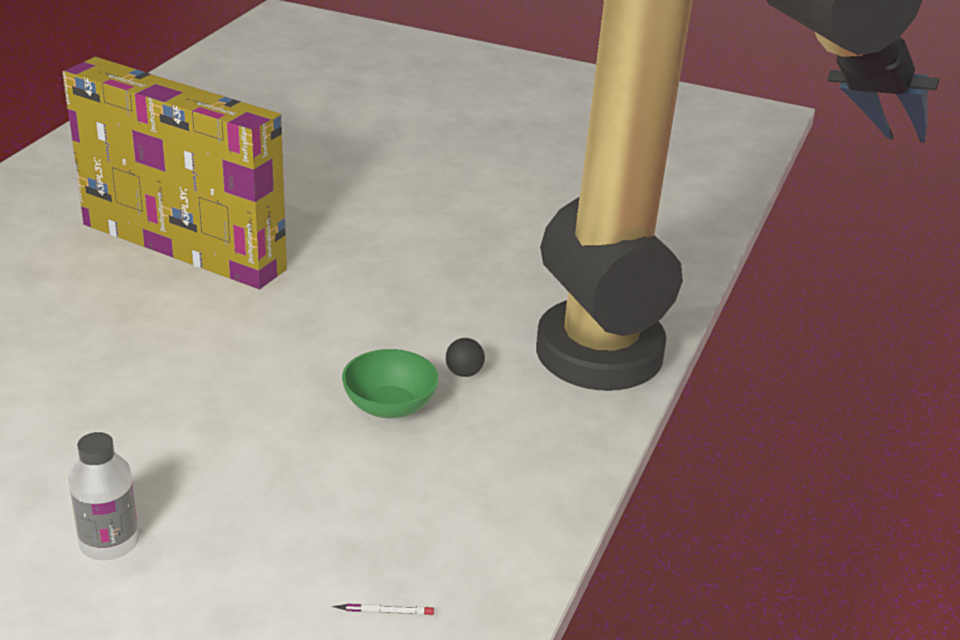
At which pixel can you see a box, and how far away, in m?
[179, 170], 1.533 m

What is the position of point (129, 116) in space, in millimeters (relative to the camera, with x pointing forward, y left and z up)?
(1532, 404, 234)

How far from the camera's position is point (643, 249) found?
4.421 ft

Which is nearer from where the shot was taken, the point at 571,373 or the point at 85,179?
the point at 571,373

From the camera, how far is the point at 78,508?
1154mm

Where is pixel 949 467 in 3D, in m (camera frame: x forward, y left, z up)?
(2.654, -0.936, -0.294)

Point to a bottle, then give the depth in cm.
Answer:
(102, 499), 114.3 cm

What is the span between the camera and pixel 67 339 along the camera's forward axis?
4.790 ft

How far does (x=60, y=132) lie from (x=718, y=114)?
0.972 m

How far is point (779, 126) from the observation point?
2011 millimetres

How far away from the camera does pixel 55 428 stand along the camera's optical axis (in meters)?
1.331

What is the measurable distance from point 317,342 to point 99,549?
0.385 metres

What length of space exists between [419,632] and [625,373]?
1.344ft

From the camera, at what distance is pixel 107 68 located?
5.134 feet

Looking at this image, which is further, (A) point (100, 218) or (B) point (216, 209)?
(A) point (100, 218)

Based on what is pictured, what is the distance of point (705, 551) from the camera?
7.932ft

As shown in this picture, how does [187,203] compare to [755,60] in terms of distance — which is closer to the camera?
[187,203]

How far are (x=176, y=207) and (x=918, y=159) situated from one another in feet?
9.155

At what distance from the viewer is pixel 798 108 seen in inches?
81.50
